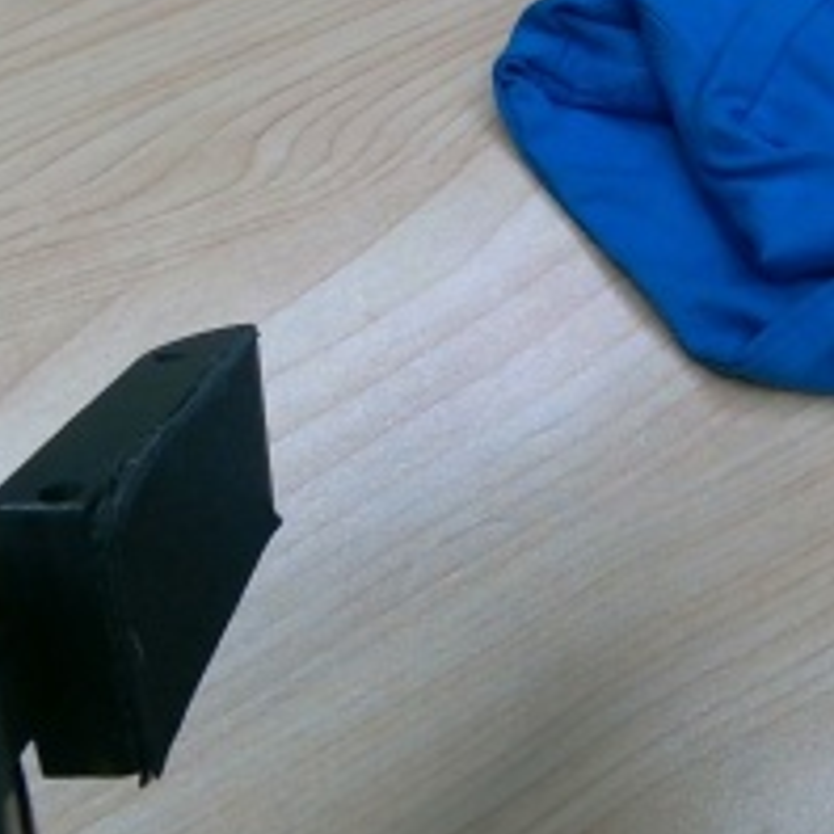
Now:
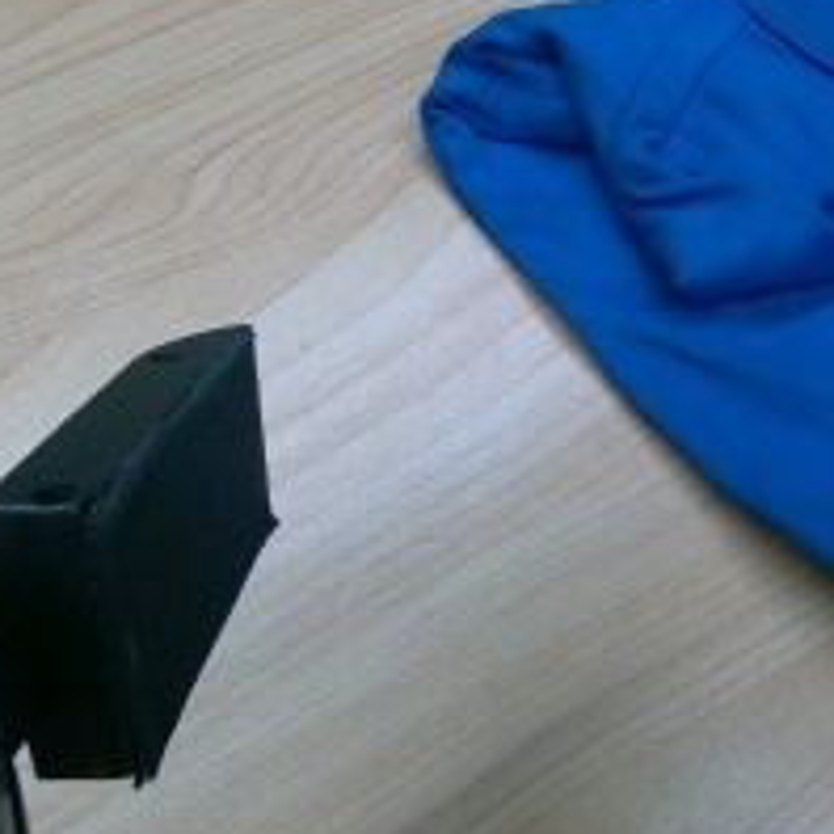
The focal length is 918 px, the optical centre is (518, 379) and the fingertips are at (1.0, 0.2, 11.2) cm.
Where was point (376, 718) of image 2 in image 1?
[446, 702]
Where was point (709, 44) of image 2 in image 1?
[796, 10]
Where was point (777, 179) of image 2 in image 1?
out of view
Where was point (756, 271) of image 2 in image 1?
out of view
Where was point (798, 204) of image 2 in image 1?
out of view
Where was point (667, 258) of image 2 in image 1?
[751, 232]
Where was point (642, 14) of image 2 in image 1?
out of view
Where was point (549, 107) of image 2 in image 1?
[628, 73]
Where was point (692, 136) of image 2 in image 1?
[778, 106]
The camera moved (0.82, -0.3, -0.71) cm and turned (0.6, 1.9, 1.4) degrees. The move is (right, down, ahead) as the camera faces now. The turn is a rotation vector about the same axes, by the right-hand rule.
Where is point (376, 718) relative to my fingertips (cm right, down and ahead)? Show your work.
Same point in image 1: (446, 702)
Lens distortion: small
Without the rotation = (446, 702) rotated by (-0.6, -1.9, -1.4) degrees = (423, 716)
Disparity in x = 423 - 376 = 47 px
Pixels from centre = 423 - 518 = -95 px
Depth = (focal length × move right - pixels from centre × move ahead) / disparity = (918 × 0.82 - (-95) × (-0.71)) / 47 = (752.76 - 67.45) / 47 = 685.31 / 47 = 14.6 cm
Right of the camera = (x - centre x) × depth / focal length = (376 - 518) × 14.6 / 918 = -2.3 cm
Down from the camera = (y - centre y) × depth / focal length = (718 - 379) × 14.6 / 918 = 5.4 cm
Offset = (right, down, depth) - fingertips = (-2.3, 5.4, 14.6) - (1.0, 0.2, 11.2) = (-3.3, 5.2, 3.4) cm
If I closed now, would that point be between the fingertips? no
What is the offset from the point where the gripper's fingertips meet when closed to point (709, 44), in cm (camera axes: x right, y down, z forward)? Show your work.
Same point in image 1: (796, 10)
Lens distortion: small
Without the rotation = (796, 10) rotated by (-0.6, -1.9, -1.4) degrees = (753, 18)
Disparity in x = 753 - 709 = 44 px
Pixels from centre = 753 - 518 = 235 px
Depth = (focal length × move right - pixels from centre × move ahead) / disparity = (918 × 0.82 - 235 × (-0.71)) / 44 = (752.76 - (-166.85)) / 44 = 919.61 / 44 = 20.9 cm
Right of the camera = (x - centre x) × depth / focal length = (709 - 518) × 20.9 / 918 = 4.3 cm
Down from the camera = (y - centre y) × depth / focal length = (44 - 379) × 20.9 / 918 = -7.6 cm
Offset = (right, down, depth) - fingertips = (4.3, -7.6, 20.9) - (1.0, 0.2, 11.2) = (3.3, -7.8, 9.7) cm
If I closed now, would that point be between the fingertips? no
